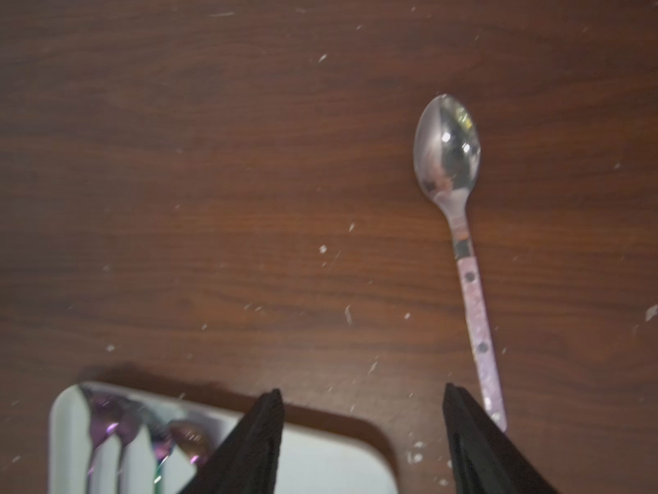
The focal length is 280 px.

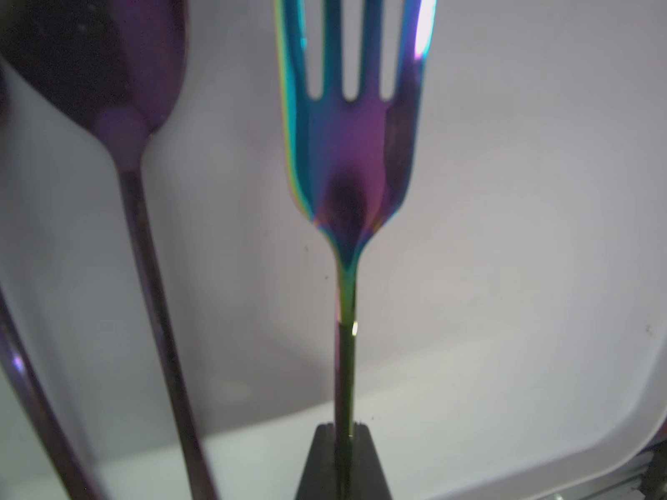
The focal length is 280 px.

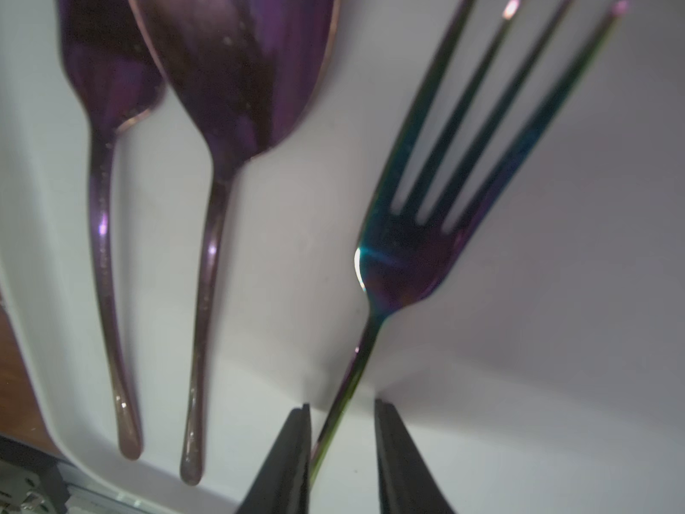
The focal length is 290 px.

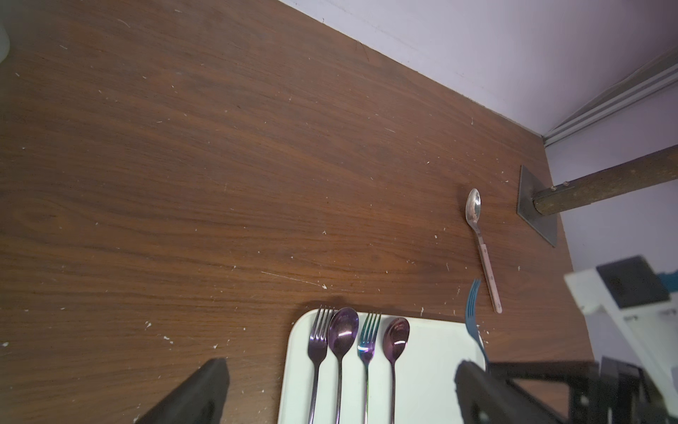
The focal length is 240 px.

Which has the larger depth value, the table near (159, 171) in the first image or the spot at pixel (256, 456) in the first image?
the table near (159, 171) in the first image
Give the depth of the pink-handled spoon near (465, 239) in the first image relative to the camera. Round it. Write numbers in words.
eighteen centimetres
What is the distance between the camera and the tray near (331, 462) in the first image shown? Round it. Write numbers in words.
twenty-one centimetres
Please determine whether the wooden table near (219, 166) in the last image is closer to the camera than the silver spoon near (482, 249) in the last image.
yes
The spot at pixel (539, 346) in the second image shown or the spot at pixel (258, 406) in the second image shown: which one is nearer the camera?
the spot at pixel (258, 406) in the second image shown
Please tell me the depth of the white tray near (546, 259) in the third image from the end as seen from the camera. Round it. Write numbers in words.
twelve centimetres
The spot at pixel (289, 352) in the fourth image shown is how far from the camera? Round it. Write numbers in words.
twenty-seven centimetres
